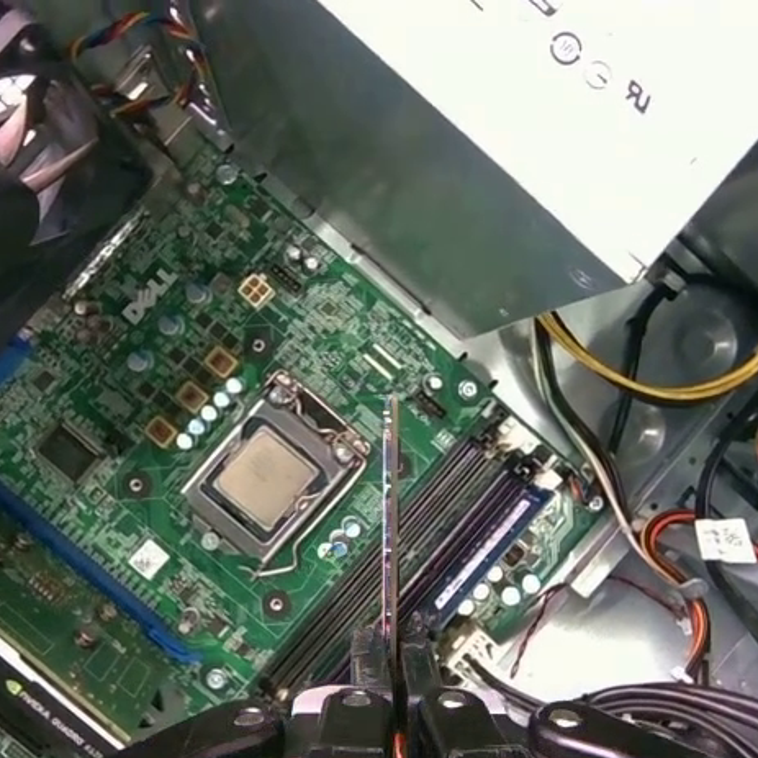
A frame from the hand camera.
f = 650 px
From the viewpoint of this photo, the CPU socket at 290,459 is 26 centimetres away.
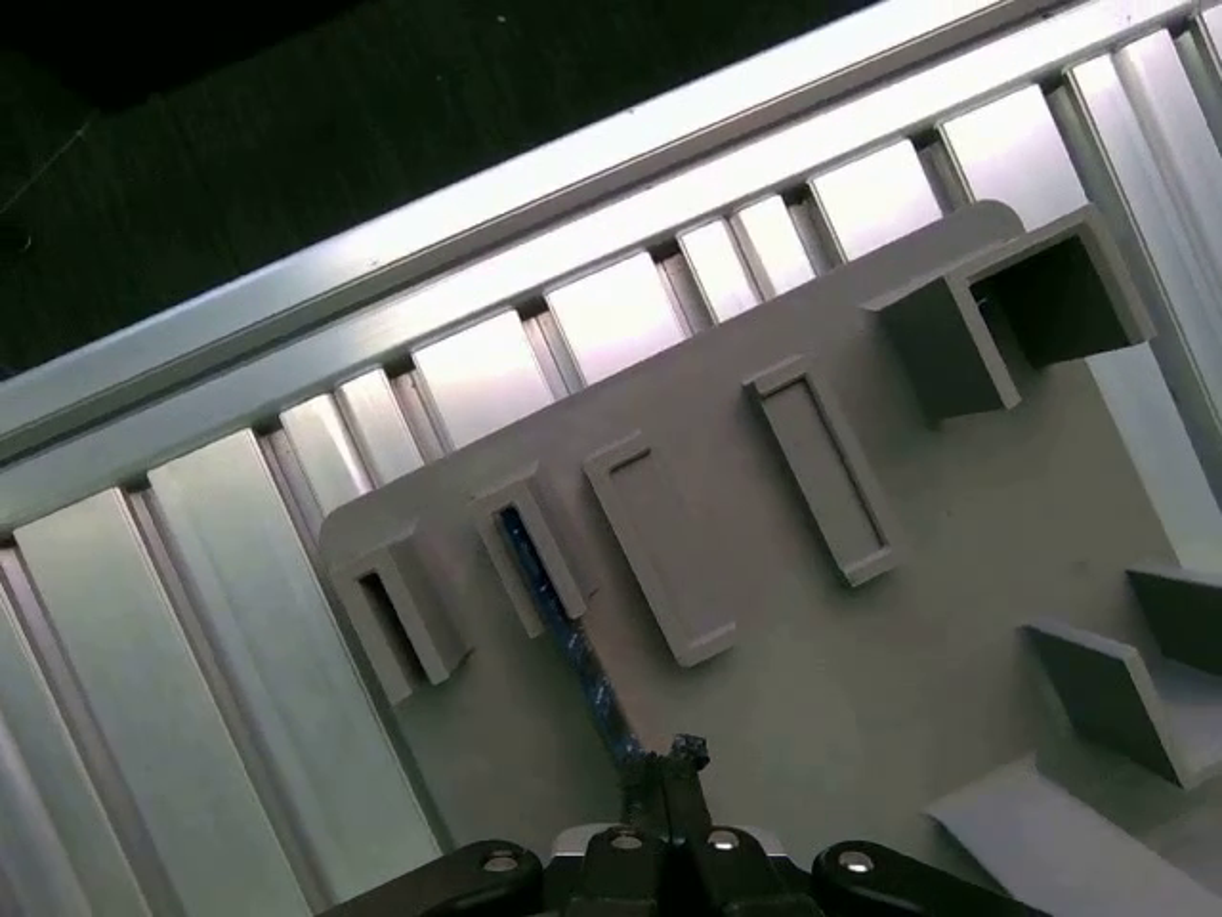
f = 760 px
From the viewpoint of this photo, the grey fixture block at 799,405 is 19 centimetres away.
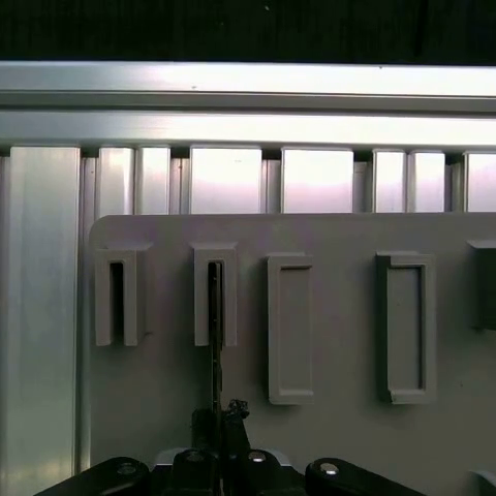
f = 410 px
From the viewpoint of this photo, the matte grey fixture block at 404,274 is 16 centimetres away.
